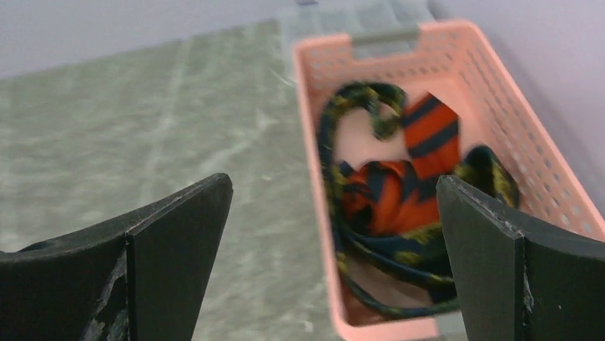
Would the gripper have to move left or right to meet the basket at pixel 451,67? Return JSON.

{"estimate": "right"}

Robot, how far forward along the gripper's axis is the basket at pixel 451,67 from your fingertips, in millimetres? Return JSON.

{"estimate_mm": 267}

